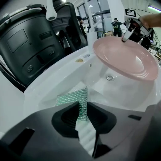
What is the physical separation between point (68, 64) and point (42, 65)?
308mm

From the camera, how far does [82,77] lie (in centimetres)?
22.2

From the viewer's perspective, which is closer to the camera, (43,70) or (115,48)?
(115,48)

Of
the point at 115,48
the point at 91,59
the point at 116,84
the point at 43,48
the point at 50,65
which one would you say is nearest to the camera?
the point at 115,48

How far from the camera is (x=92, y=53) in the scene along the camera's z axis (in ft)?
0.810

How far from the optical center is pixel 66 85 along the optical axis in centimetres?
18.3

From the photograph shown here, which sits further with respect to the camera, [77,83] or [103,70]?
[103,70]

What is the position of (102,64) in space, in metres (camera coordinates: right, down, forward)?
(0.155, -0.113, 0.306)

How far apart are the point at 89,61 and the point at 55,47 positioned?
1.295 feet

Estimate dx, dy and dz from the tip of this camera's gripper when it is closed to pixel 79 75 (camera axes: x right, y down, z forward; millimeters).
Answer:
(-19, -75, 98)

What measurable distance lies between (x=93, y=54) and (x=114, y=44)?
0.120m

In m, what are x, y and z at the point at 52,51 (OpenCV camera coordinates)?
(-0.265, -0.268, 0.364)

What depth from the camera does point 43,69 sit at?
35.8cm

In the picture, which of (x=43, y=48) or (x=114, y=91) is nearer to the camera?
(x=114, y=91)

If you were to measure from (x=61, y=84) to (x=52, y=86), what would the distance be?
36mm

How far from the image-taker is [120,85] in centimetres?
24.9

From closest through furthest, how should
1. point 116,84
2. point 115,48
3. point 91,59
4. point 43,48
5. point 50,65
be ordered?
1. point 115,48
2. point 91,59
3. point 116,84
4. point 43,48
5. point 50,65

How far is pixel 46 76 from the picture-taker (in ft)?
0.636

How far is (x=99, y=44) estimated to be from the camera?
0.153 m

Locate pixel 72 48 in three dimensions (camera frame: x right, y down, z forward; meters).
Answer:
(-0.114, -0.440, 0.568)

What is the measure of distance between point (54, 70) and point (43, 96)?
122 millimetres

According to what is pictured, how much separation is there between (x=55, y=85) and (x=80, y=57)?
19.1cm

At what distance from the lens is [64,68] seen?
8.25 inches

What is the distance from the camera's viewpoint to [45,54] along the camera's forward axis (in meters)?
0.325

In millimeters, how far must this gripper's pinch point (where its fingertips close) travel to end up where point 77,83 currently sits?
113

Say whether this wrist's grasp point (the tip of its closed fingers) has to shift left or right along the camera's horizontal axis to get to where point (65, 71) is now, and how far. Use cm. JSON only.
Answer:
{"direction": "left", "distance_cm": 7.9}

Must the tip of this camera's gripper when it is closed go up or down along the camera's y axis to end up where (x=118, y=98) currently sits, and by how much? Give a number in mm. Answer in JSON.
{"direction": "down", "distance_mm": 52}
